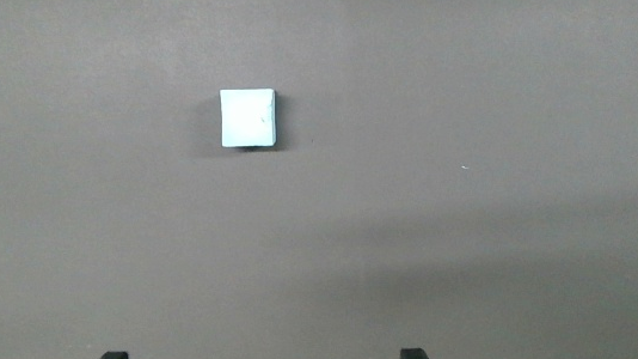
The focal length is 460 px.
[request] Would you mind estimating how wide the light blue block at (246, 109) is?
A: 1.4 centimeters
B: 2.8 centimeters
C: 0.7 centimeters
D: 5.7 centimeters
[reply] D
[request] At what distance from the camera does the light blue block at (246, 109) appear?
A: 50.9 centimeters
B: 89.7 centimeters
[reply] A
